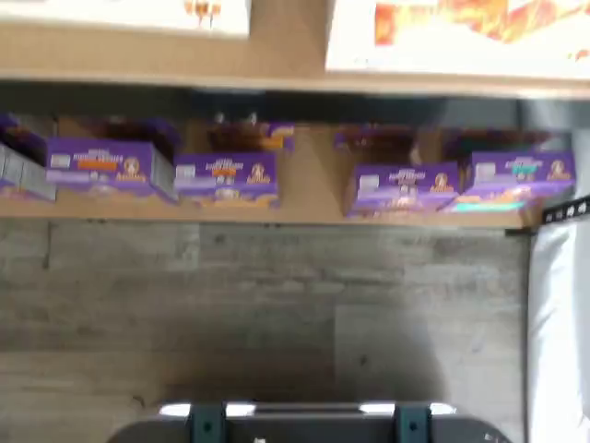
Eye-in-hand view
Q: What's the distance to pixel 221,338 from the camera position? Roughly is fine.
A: about 39 inches
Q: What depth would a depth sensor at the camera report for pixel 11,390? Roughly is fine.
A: about 38 inches
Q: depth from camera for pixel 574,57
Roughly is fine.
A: about 11 inches
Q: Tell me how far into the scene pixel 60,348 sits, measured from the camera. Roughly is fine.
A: about 39 inches
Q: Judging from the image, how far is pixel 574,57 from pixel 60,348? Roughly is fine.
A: about 37 inches
